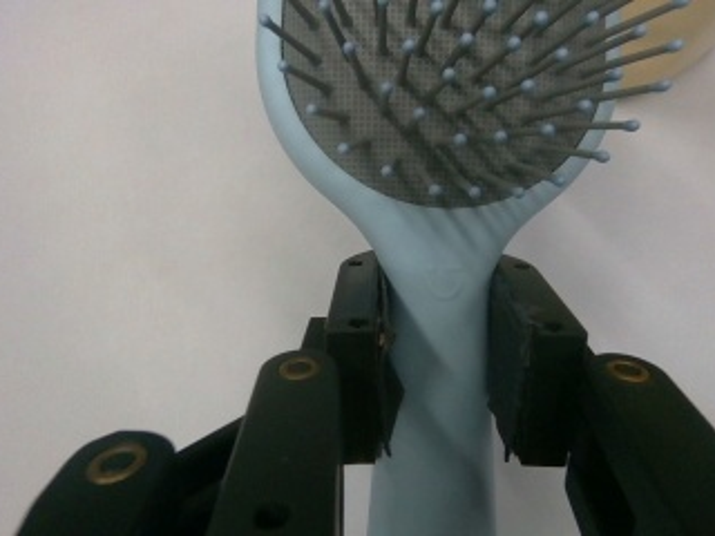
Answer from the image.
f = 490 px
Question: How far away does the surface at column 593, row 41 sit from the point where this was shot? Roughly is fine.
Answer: about 75 millimetres

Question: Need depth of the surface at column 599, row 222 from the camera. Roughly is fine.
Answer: about 188 millimetres

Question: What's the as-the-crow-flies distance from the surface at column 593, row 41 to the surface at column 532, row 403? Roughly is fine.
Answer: about 58 millimetres

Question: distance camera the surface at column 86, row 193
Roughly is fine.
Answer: about 190 millimetres

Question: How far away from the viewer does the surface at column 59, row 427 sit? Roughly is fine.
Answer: about 163 millimetres

